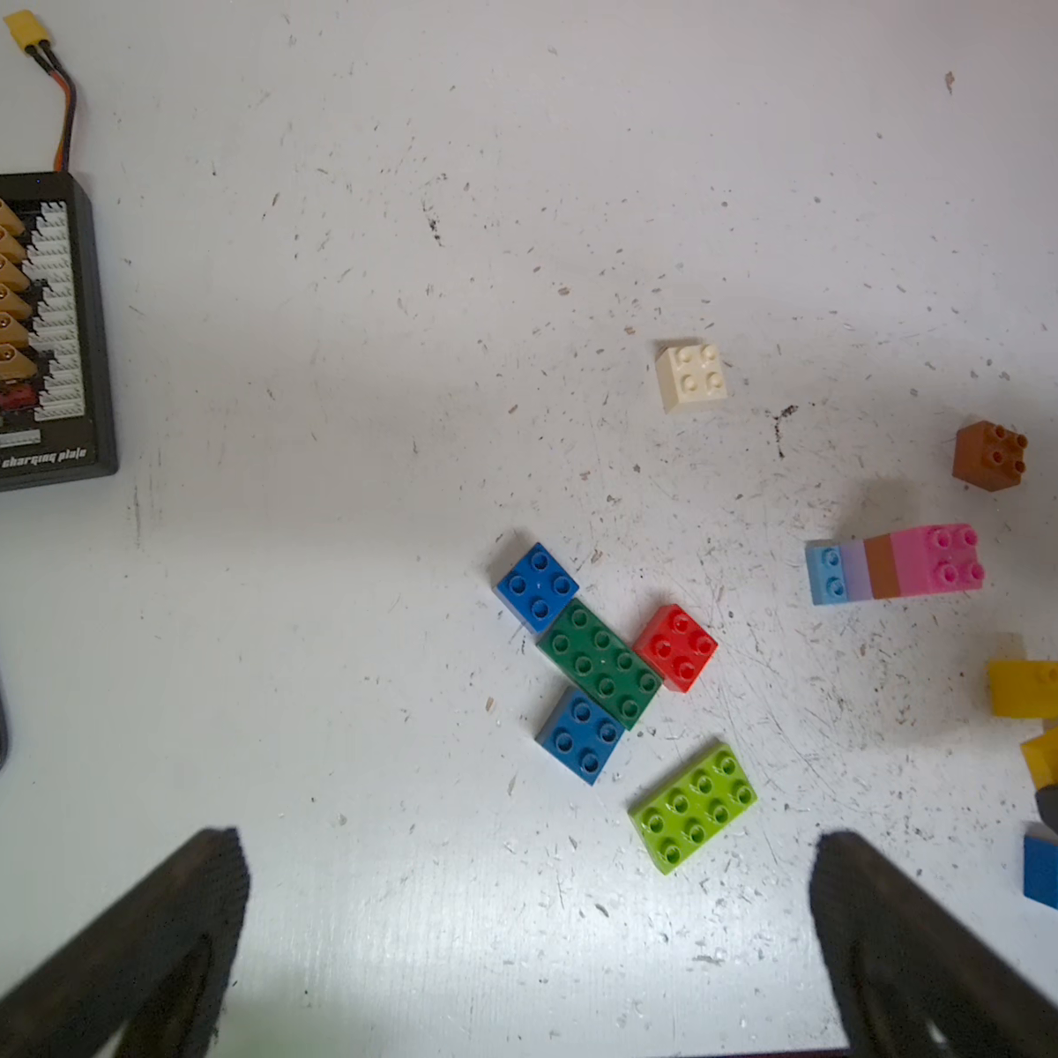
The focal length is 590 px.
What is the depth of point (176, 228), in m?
0.316
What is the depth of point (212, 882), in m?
0.087
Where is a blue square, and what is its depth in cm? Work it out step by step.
Position in the image: (534, 589)
Endpoints: (515, 566), (561, 612)
Size in the image = sqrt((561 - 515)^2 + (612 - 566)^2) = 65 px
Real size ≈ 3.2 cm
Distance from the camera = focal length * real size / size in the image = 590 * 3.2 / 65 = 29.0 cm
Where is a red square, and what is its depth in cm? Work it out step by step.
Position in the image: (675, 644)
Endpoints: (650, 623), (701, 671)
Size in the image = sqrt((701 - 650)^2 + (671 - 623)^2) = 70 px
Real size ≈ 3.4 cm
Distance from the camera = focal length * real size / size in the image = 590 * 3.4 / 70 = 28.7 cm
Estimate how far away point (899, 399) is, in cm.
38.2
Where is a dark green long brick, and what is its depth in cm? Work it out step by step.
Position in the image: (581, 644)
Endpoints: (555, 621), (647, 706)
Size in the image = sqrt((647 - 555)^2 + (706 - 621)^2) = 125 px
Real size ≈ 6.3 cm
Distance from the camera = focal length * real size / size in the image = 590 * 6.3 / 125 = 29.7 cm
